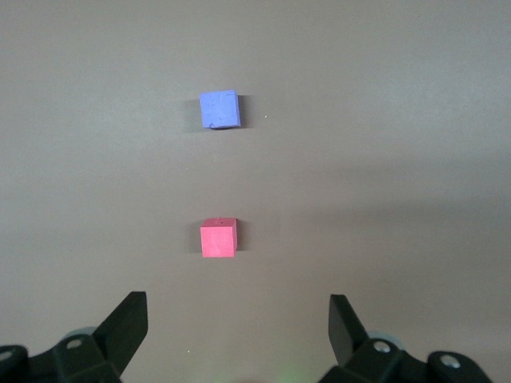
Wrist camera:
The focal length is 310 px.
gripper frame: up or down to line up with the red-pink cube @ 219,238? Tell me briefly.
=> Move the gripper down.
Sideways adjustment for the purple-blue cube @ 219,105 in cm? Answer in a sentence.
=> The left-right offset of the purple-blue cube @ 219,105 with respect to the end effector is 5.7 centimeters left.
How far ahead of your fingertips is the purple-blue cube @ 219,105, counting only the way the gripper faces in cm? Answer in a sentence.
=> Ignoring sideways offset, the purple-blue cube @ 219,105 is ahead of the fingertips along the gripper's axis by 38.2 centimeters.
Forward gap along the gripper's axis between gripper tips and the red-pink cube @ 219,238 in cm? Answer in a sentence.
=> Ignoring sideways offset, the red-pink cube @ 219,238 is ahead of the fingertips along the gripper's axis by 40.8 centimeters.
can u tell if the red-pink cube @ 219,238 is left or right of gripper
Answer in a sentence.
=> In the photo, the red-pink cube @ 219,238 is found to the left of the gripper.
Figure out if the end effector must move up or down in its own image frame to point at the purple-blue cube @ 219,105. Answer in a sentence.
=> To face the purple-blue cube @ 219,105 head-on, the arm should shift in its camera frame up.
